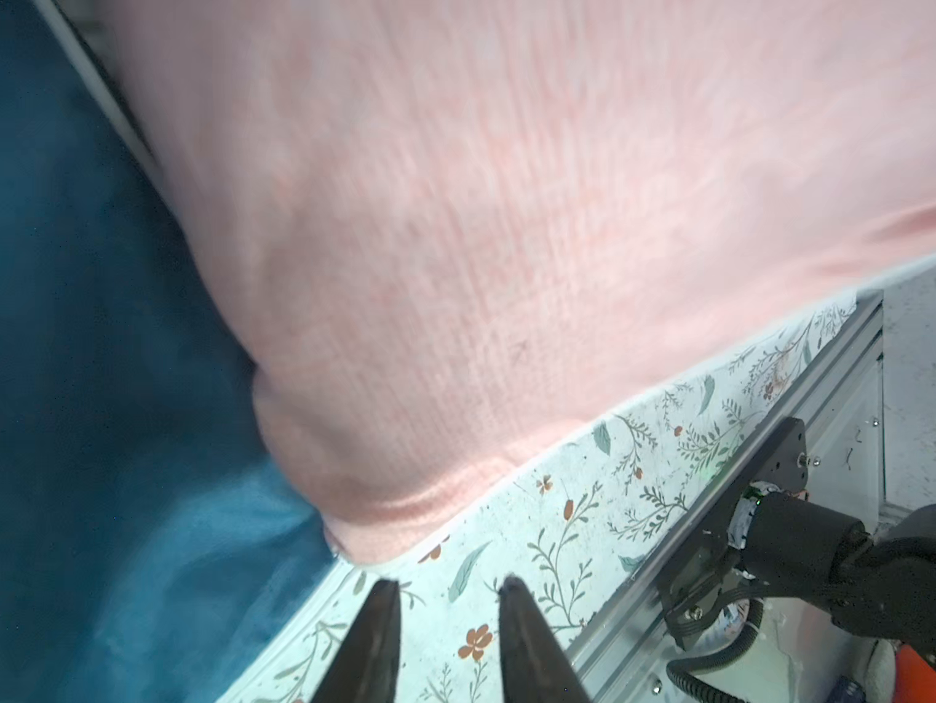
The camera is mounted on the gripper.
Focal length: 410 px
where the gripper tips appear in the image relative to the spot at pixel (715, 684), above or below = above
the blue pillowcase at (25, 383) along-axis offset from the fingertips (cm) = 2.4
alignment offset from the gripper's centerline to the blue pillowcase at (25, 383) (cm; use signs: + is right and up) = [-10.6, 4.0]
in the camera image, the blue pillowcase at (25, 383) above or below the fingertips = above
